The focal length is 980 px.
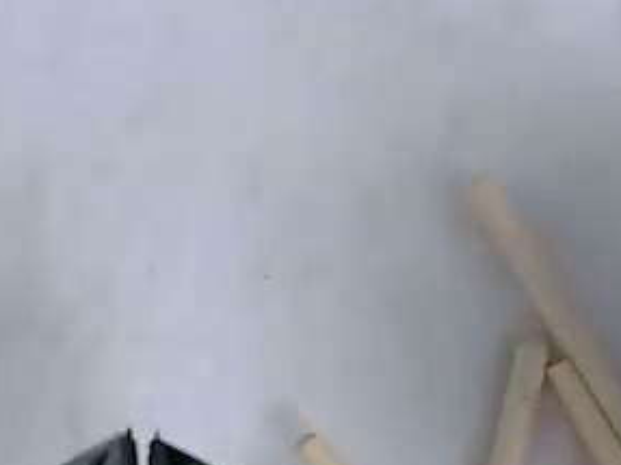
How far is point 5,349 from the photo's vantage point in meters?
0.15

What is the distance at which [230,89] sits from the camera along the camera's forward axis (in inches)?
6.38

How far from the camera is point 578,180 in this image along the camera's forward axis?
165 mm

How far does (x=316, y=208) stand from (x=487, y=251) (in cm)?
2.8

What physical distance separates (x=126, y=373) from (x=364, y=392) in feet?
0.12

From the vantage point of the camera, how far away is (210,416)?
0.15m

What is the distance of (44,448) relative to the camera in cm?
14.9

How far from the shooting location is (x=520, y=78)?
16.7 cm

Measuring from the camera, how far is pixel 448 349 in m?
0.16

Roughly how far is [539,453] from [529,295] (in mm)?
25

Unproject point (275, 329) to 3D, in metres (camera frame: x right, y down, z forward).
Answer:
(-0.005, 0.015, 0.156)

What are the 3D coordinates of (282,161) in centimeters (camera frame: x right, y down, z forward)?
(-0.5, -1.2, 16.1)

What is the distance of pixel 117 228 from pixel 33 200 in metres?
0.01

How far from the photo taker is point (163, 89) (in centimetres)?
16.1

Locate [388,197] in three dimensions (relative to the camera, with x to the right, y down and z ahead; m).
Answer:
(0.012, -0.006, 0.162)

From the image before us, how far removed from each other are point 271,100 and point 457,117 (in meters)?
0.03

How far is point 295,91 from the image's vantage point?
16.3 centimetres

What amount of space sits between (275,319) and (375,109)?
38 millimetres
